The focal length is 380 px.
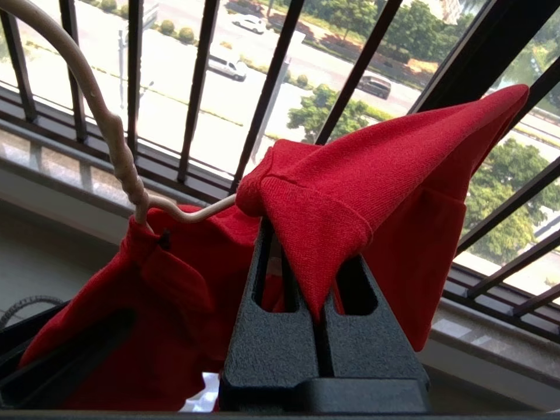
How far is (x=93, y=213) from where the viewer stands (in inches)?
39.40

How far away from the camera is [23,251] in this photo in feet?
3.381

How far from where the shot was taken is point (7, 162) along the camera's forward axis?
93.3cm

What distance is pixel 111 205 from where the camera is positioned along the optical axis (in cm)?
94.3

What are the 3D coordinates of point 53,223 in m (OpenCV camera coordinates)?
(-0.673, 0.039, 1.096)

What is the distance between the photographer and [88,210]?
3.273ft

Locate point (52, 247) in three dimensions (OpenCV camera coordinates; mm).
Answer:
(-656, 107, 1062)

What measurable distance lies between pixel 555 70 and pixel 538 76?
2.9cm

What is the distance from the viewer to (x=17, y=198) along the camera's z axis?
3.444 feet

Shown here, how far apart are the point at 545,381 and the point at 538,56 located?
2.813ft

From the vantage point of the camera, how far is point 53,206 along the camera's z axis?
3.344 feet

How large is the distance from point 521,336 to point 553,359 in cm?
9.3

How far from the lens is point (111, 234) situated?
1.052 metres

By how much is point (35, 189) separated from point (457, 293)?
114.4 centimetres

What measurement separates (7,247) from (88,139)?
1.307 ft

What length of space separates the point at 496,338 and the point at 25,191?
51.74 inches

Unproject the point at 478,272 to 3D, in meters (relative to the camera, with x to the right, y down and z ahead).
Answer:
(0.509, 0.160, 0.983)

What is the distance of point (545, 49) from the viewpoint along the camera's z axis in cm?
52.4
